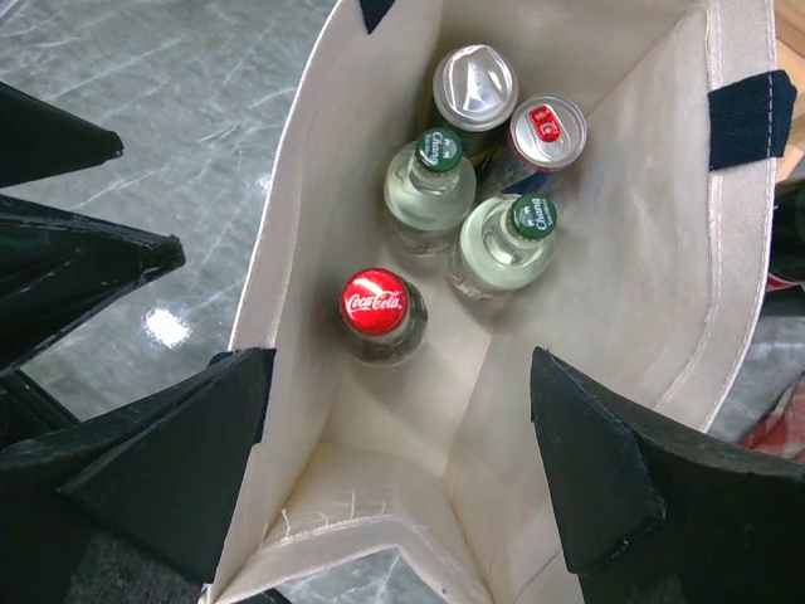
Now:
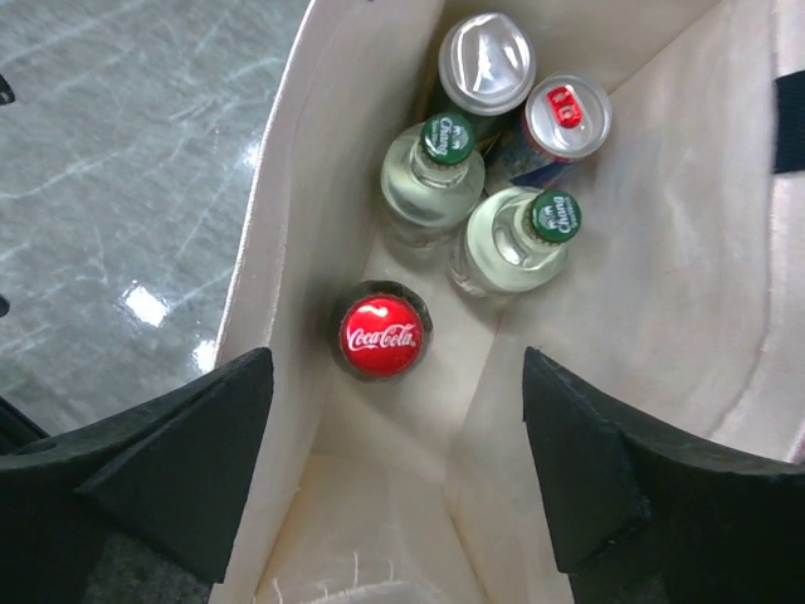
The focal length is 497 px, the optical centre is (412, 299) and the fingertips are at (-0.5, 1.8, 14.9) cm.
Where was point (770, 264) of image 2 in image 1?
[710, 248]
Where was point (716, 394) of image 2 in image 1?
[670, 362]
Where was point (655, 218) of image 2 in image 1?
[625, 218]
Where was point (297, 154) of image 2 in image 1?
[308, 159]
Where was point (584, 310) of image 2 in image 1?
[569, 304]
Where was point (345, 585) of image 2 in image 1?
[343, 518]
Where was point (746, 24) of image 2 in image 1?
[686, 49]
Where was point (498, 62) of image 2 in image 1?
[485, 85]
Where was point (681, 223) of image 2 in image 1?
[644, 220]
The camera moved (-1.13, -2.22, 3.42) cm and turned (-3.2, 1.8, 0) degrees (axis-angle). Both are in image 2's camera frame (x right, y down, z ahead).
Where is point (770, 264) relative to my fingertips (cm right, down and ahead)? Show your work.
In image 1: (710, 248)
Lens distortion: small
With the camera's turn undone = (710, 248) rotated by (3.2, -1.8, 0) degrees = (691, 221)
Disparity in x = 691 - 770 = -79 px
Pixels from centre = 691 - 412 = 279 px
Depth = (focal length * move right - pixels from centre * move ahead) / disparity = (497 * (-1.13) - 279 * 3.42) / (-79) = (-561.61 - 954.18) / (-79) = -1515.79 / (-79) = 19.2 cm
Right of the camera: about 14.1 cm
Down from the camera: about -1.4 cm
Offset = (right, down, depth) - fingertips = (14.1, -1.4, 19.2) - (-0.5, 1.8, 14.9) = (14.6, -3.2, 4.3) cm
If I closed now, would that point be between the fingertips? no
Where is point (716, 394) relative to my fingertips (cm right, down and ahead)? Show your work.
In image 1: (670, 362)
Lens distortion: small
With the camera's turn undone = (670, 362) rotated by (3.2, -1.8, 0) degrees = (649, 333)
Disparity in x = 649 - 716 = -67 px
Pixels from centre = 649 - 412 = 237 px
Depth = (focal length * move right - pixels from centre * move ahead) / disparity = (497 * (-1.13) - 237 * 3.42) / (-67) = (-561.61 - 810.54) / (-67) = -1372.15 / (-67) = 20.5 cm
Right of the camera: about 12.8 cm
Down from the camera: about 4.0 cm
Offset = (right, down, depth) - fingertips = (12.8, 4.0, 20.5) - (-0.5, 1.8, 14.9) = (13.3, 2.2, 5.6) cm
If I closed now, would that point be between the fingertips? no
